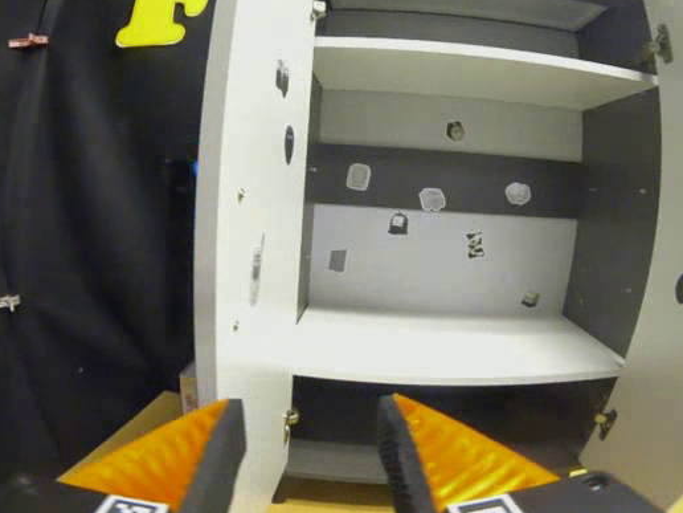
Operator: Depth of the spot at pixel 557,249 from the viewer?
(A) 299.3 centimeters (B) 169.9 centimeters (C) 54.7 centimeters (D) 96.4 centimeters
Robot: C
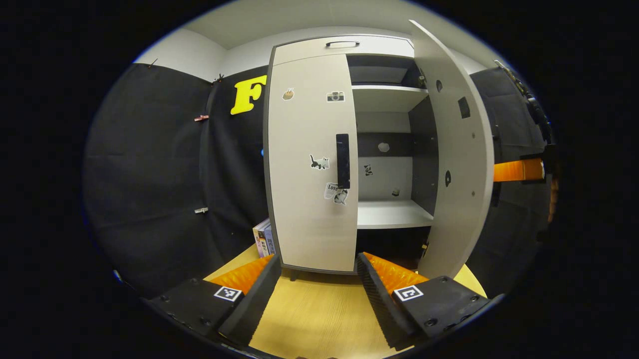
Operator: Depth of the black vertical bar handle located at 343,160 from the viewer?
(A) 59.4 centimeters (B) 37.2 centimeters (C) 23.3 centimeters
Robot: B
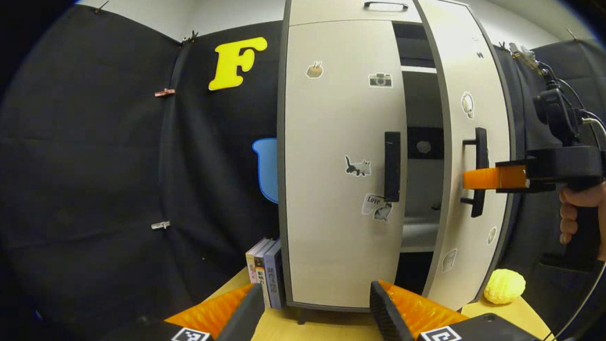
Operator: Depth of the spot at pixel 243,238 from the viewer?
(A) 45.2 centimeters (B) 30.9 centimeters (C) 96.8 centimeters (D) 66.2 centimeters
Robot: C
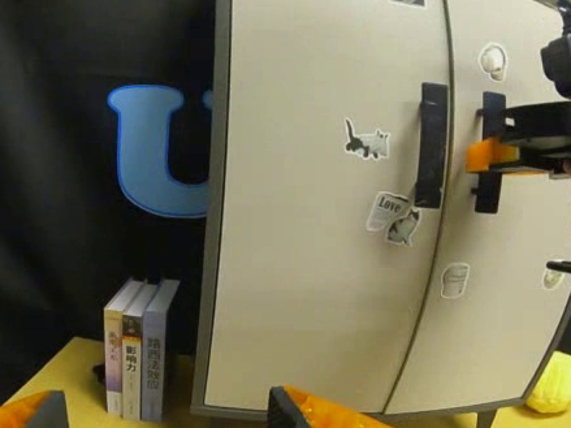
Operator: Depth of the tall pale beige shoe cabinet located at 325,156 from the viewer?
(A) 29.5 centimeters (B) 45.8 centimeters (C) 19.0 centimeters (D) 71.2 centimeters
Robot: B
